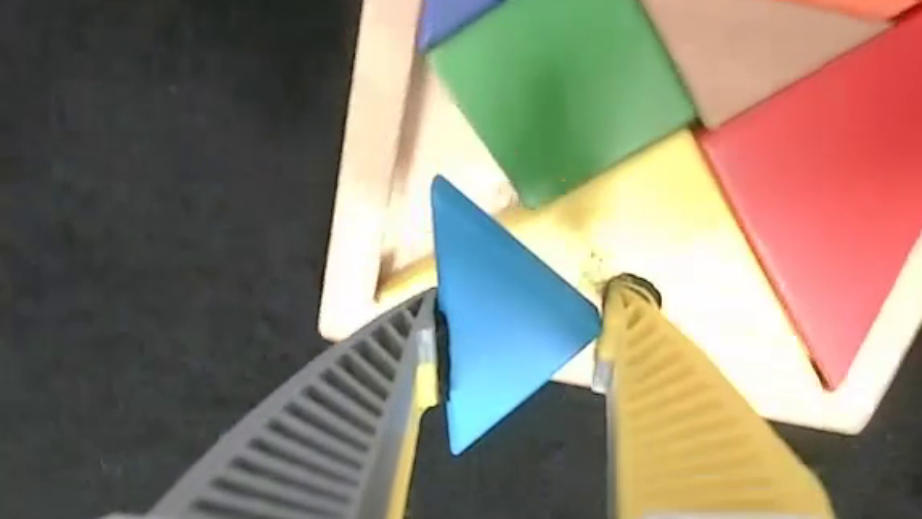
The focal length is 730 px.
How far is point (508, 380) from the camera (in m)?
0.116
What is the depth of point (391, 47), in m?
0.124
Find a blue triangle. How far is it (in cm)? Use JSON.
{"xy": [519, 320], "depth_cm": 11.5}
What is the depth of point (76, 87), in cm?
12.9
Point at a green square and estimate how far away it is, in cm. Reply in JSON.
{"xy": [562, 77], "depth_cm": 12.7}
